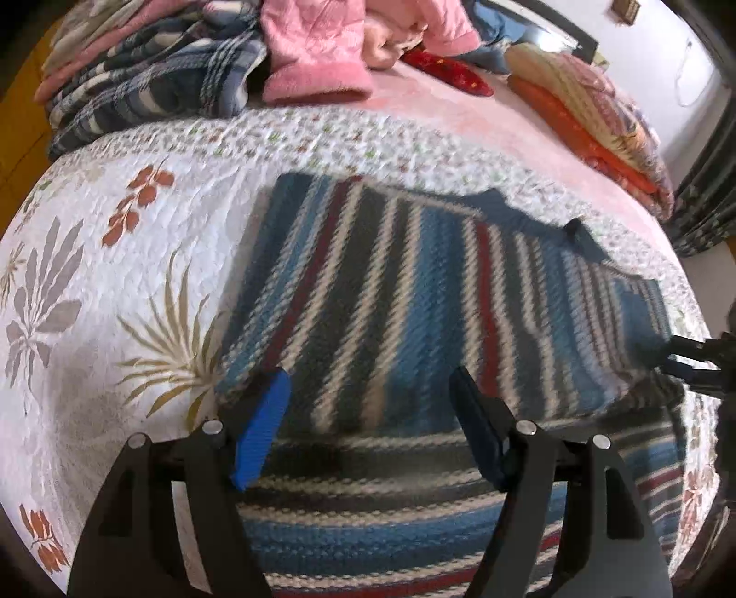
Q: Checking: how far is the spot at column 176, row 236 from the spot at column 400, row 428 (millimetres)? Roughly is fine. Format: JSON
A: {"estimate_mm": 192}
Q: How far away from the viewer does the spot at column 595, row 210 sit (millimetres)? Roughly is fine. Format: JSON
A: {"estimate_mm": 347}
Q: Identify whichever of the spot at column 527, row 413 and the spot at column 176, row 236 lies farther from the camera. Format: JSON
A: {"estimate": "spot at column 176, row 236"}
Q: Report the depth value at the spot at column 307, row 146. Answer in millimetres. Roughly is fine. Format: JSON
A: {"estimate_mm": 238}
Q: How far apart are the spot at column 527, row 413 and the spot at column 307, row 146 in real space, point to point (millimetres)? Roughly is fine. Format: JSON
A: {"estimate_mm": 282}
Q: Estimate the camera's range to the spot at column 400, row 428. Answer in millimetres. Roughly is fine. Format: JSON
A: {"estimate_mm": 126}
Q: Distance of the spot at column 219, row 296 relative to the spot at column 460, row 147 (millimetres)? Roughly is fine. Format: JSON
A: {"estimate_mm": 315}
